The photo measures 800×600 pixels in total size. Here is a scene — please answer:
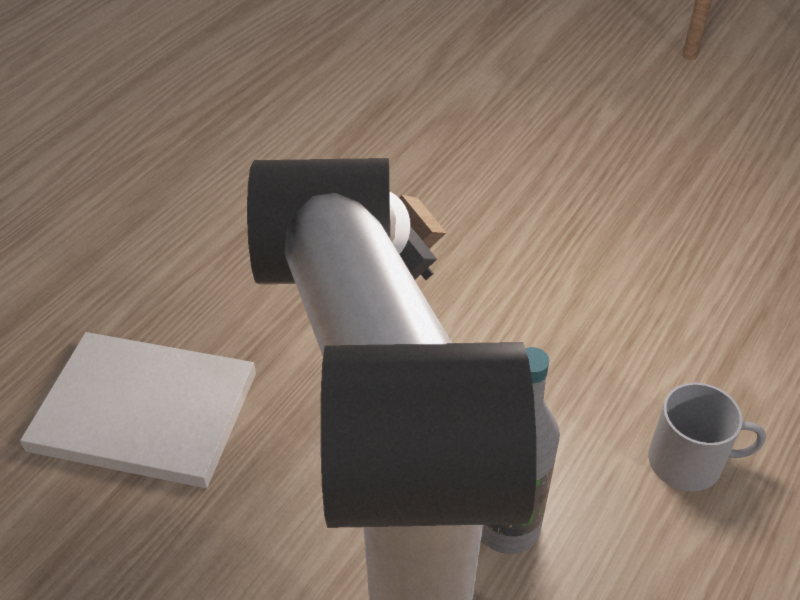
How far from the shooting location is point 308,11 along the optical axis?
73.76 inches

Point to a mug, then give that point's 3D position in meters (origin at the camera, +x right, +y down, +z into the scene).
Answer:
(700, 423), at (0.368, 0.151, 1.162)

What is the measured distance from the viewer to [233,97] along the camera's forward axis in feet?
5.50

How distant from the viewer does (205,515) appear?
3.642 feet

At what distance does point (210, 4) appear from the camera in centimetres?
189.4

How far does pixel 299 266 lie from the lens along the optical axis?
0.70m

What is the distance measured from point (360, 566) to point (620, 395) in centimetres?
40.6

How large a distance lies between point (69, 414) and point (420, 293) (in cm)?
69.7

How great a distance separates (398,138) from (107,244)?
0.51m

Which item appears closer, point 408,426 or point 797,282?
point 408,426

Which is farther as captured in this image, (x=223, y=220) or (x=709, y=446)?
(x=223, y=220)

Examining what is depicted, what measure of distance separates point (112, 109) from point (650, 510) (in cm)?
112.5

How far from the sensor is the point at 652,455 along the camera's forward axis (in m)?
1.14

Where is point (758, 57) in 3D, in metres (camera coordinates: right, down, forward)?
(0.663, -0.448, 1.753)

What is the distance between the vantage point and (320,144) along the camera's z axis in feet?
5.20

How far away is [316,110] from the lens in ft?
5.41

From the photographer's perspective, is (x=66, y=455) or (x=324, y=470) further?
(x=66, y=455)

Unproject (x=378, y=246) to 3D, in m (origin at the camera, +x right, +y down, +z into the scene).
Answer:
(-0.015, -0.039, 0.683)
